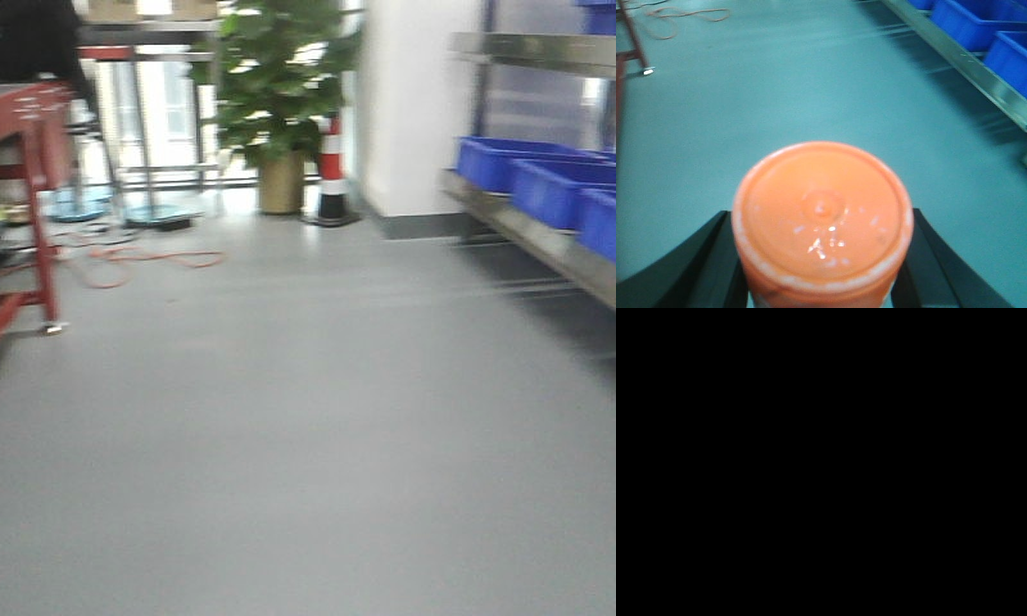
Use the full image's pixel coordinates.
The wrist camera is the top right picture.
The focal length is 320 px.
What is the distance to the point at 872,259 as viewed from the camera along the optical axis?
8.1 centimetres

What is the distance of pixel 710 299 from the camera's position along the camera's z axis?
0.08m

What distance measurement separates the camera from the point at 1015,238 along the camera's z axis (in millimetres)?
1263

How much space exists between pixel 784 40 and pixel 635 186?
4.364 ft

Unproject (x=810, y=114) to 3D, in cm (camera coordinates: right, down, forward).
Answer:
(-2.0, -13.7, 169.0)

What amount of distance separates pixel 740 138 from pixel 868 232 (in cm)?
151.1

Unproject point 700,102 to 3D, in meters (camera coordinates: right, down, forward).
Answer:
(-0.611, -0.204, 1.719)

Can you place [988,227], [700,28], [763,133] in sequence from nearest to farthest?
[988,227]
[763,133]
[700,28]

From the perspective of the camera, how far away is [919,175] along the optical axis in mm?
1441

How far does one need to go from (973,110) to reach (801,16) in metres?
1.40

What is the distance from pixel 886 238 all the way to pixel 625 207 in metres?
1.44

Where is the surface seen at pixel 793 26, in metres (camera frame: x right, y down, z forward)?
(-0.153, -0.824, 2.312)

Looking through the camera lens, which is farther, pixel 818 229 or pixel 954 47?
pixel 954 47

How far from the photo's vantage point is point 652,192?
132.3 cm

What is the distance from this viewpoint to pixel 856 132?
1.62 metres

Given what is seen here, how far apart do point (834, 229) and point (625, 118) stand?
180.4cm

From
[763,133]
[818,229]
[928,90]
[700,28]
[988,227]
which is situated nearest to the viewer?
[818,229]

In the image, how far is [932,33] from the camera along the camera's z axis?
1.70 metres

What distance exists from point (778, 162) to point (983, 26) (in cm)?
167.9

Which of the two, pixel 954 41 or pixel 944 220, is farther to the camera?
pixel 954 41

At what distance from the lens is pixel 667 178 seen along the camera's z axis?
1375 millimetres

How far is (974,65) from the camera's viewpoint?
4.908 ft

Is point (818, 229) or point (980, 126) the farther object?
point (980, 126)
